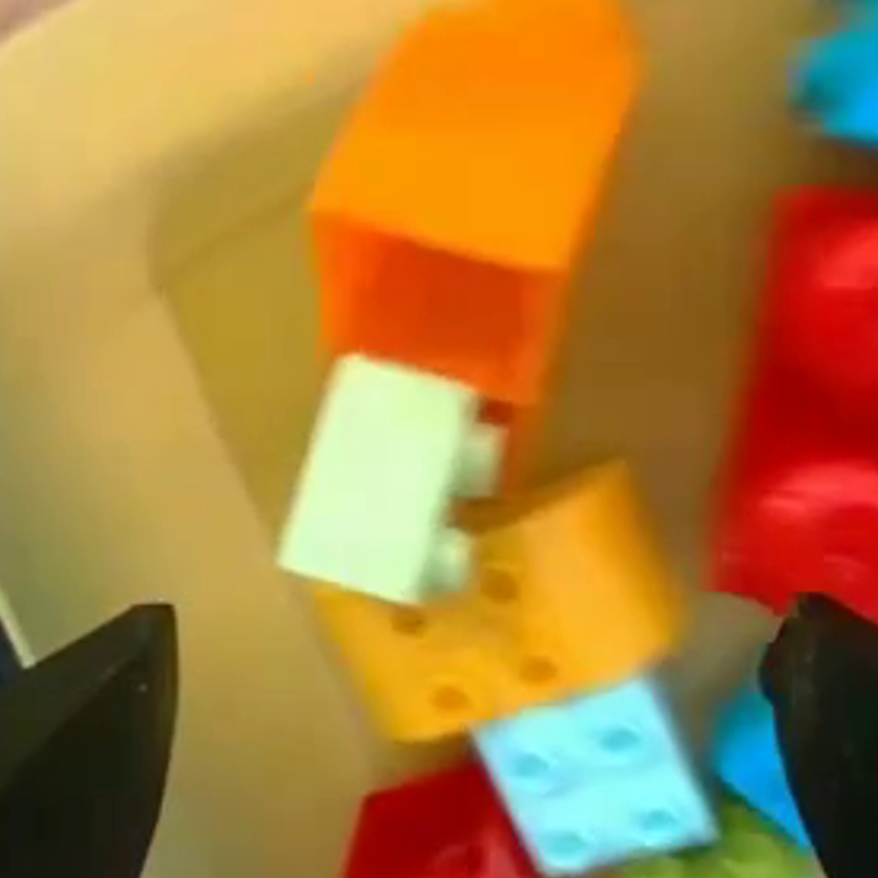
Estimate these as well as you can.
Can I get the width of the pale green block at (405,450) in centimetres? Just the number. 2.2
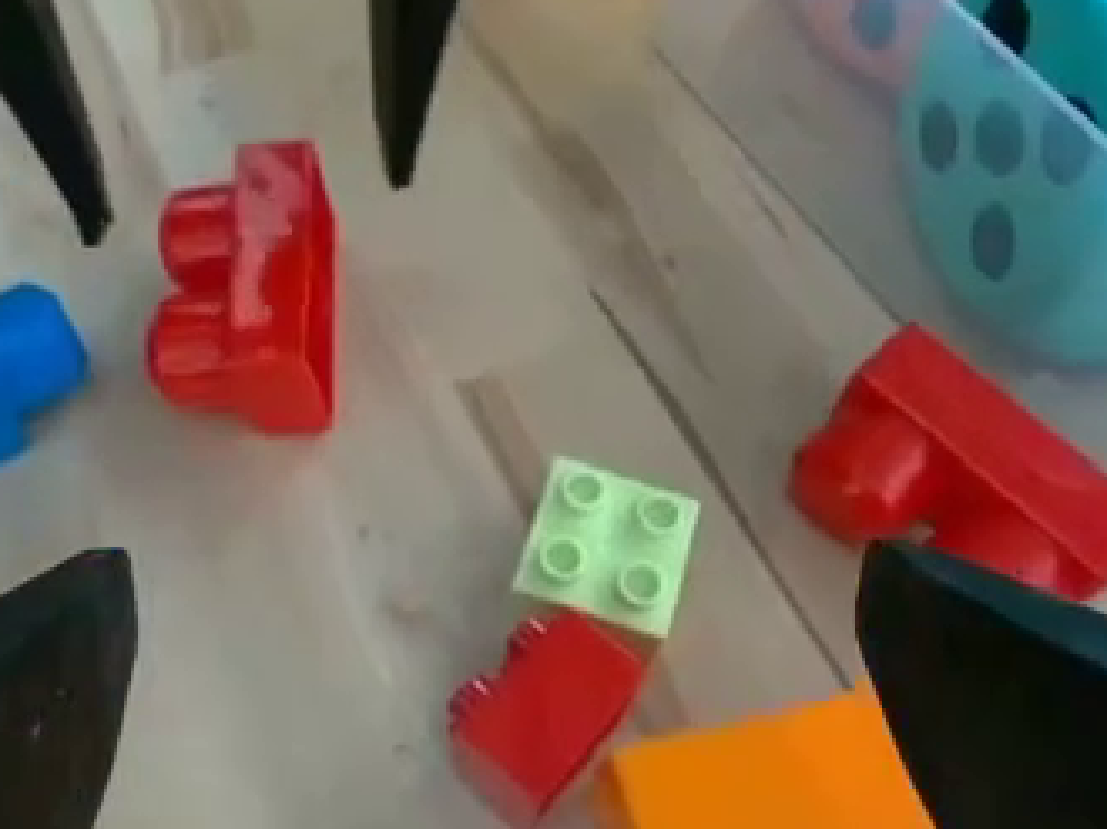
Can I get the width of the small red block at (535,713) in centimetres? Just the number. 2.1
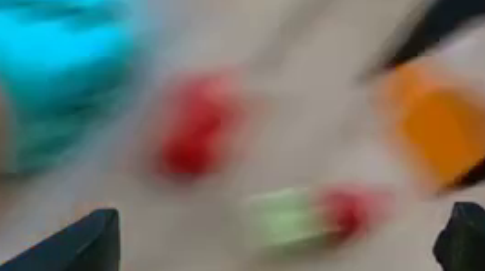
Can I get the width of the orange block at (449,128) in centimetres? Just the number. 3.5
